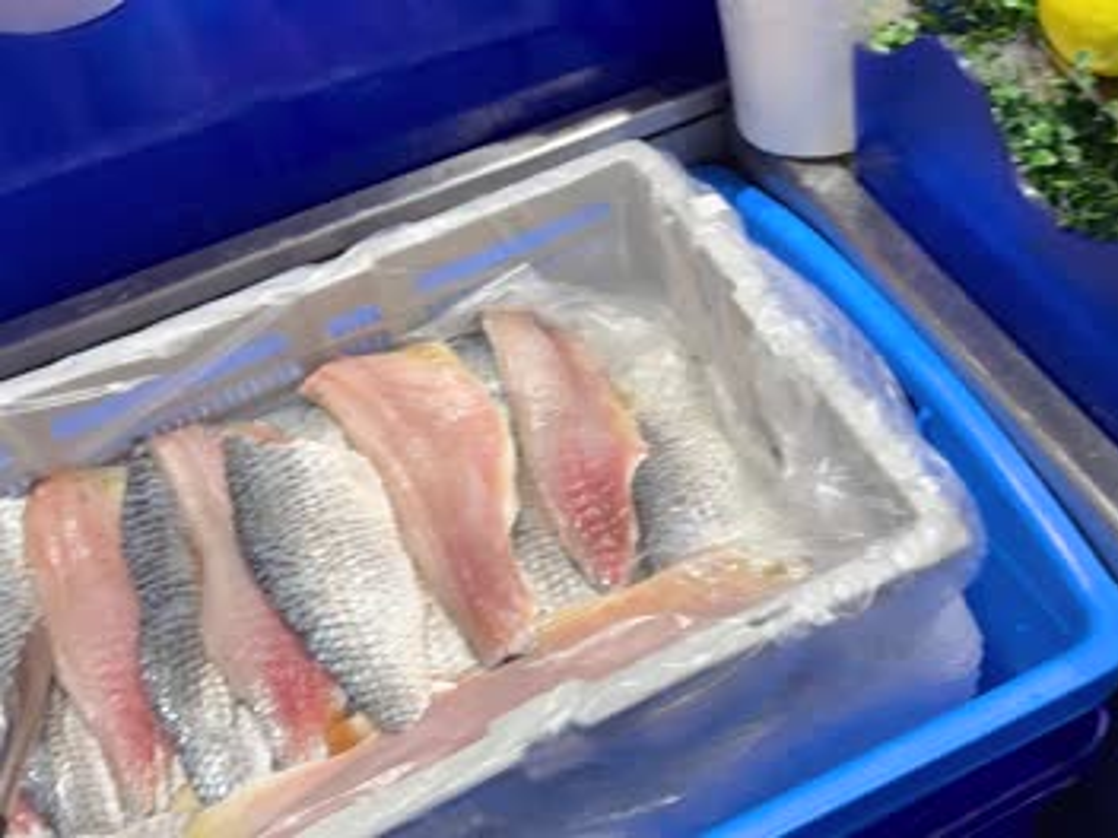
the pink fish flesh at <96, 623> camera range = 4.3 ft.
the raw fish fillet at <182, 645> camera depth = 4.3 ft.
